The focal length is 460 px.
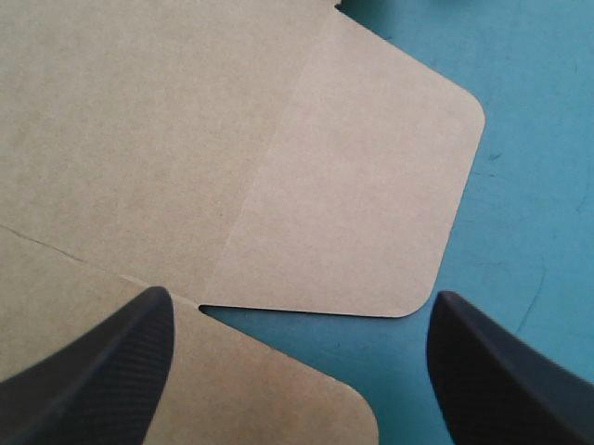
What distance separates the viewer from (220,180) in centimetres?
23.9

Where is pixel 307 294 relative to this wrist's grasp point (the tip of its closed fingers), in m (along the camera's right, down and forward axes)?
(0.004, 0.012, 0.094)

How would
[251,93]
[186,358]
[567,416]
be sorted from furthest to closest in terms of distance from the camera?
1. [251,93]
2. [186,358]
3. [567,416]

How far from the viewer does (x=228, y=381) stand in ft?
0.68

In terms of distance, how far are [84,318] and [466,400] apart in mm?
181

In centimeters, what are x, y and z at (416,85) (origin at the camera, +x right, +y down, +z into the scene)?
(6.6, -6.3, 25.2)

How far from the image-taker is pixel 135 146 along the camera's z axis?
0.814 ft

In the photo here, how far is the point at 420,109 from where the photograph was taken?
247mm

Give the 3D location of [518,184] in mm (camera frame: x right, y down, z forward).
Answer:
(111, -8, 230)

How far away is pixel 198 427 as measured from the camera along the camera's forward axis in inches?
7.89

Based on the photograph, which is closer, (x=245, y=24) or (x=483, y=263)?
(x=483, y=263)

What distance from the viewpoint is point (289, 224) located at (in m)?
0.23

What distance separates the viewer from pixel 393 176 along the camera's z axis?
9.22 inches

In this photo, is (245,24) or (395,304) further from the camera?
(245,24)

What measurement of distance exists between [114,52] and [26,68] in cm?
5.2

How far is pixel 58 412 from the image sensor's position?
67 mm

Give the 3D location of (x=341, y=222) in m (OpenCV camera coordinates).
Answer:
(0.023, 0.010, 0.228)

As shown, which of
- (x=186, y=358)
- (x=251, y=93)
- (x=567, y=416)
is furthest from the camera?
(x=251, y=93)

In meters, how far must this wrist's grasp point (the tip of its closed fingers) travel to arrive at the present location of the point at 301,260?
0.10

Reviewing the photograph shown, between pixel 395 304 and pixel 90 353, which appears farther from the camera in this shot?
pixel 395 304

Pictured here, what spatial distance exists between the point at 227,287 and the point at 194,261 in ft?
0.07

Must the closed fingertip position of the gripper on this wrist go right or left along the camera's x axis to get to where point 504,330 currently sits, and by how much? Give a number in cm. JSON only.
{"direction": "right", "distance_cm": 4.3}

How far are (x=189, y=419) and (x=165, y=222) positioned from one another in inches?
3.64

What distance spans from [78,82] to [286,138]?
125 millimetres

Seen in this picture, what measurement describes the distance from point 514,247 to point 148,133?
0.20m

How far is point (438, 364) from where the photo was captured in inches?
4.48

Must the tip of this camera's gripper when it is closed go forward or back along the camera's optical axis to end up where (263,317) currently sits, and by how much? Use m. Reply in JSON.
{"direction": "forward", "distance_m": 0.093}
